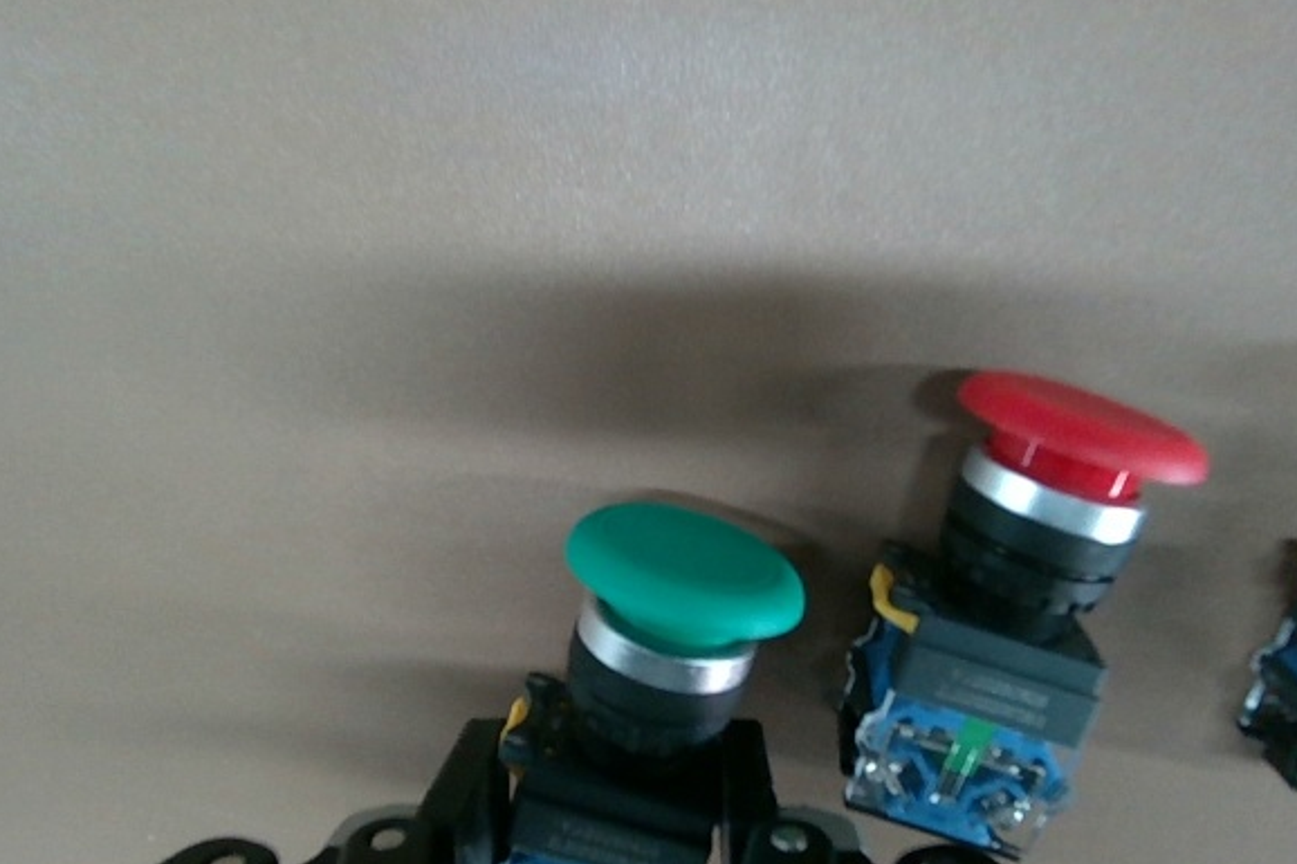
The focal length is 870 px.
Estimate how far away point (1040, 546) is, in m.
0.138
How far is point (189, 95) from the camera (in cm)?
16.1
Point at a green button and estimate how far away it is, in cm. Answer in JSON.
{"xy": [701, 586], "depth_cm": 13.5}
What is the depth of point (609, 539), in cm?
14.2
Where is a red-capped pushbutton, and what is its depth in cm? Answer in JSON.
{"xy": [1064, 436], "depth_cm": 13.2}
